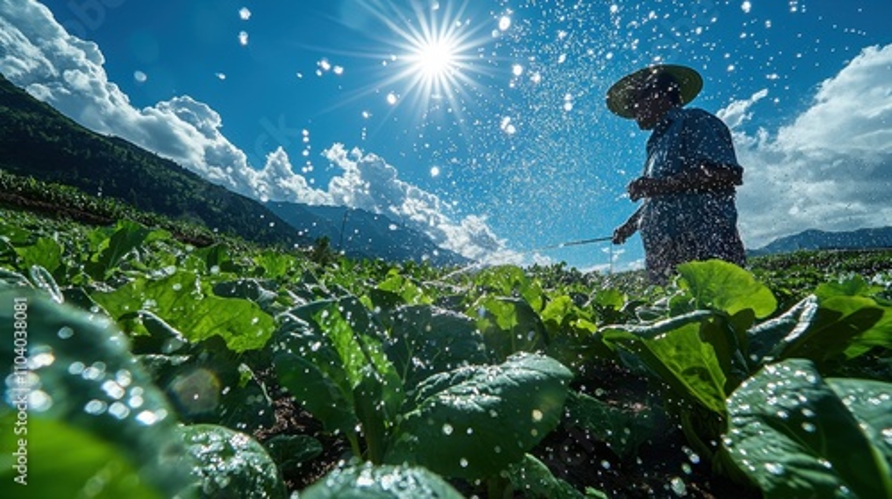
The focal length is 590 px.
A straight line from the large leafy plant at x=418, y=387 to the farmer at x=678, y=173 would be 1.97m long.
A straight line from the straw hat at x=646, y=77 to the dark blue shirt at x=678, y=157 would be 0.62m long.
A straight line from pixel x=0, y=364 to pixel x=750, y=337 would be 0.71m long.
A straight line from pixel x=352, y=321 to pixel x=725, y=220 would be 2.06m long.
